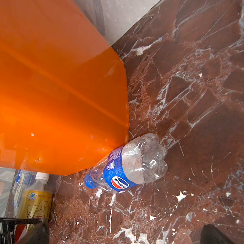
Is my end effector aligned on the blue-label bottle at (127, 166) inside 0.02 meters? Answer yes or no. no
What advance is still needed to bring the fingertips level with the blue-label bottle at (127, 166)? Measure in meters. 0.11 meters
